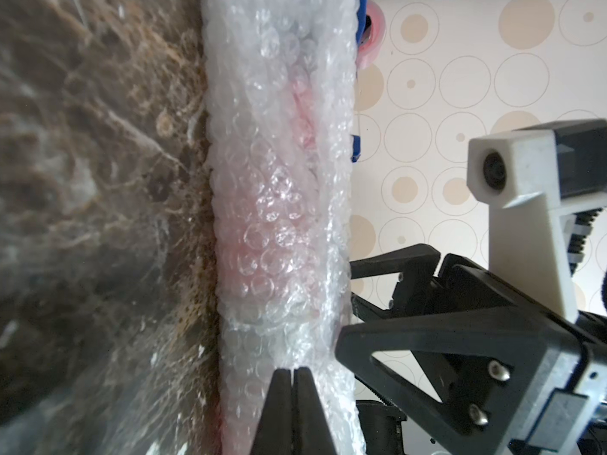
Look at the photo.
Operator: Looking at this photo, what's the depth of the point at 449,83 in centimeters? A rough figure will do. Leave out the unit.
Robot: 66
Operator: What distance separates the point at 460,444 from the camera in centimeters? A rough figure will do. Leave out the unit.
Robot: 13
Operator: Determine whether the point at 262,392 or the point at 232,49 is closer to the camera.
Robot: point at 232,49
Operator: Give me the depth of the point at 487,113. Measure in centimeters. A rough figure will do. Leave out the unit.
Robot: 66
Operator: Which has more distance from the camera: the point at 194,125 or the point at 405,299?
Robot: point at 405,299
Operator: Not the pixel distance, the real one: how far is the point at 460,444 from the point at 232,49 in centimeters? A rough figure will do. Leave out the unit.
Robot: 17
Operator: How far is the point at 449,83 from the point at 262,392 in centimeters? A rough figure will do. Leave out the unit.
Robot: 73
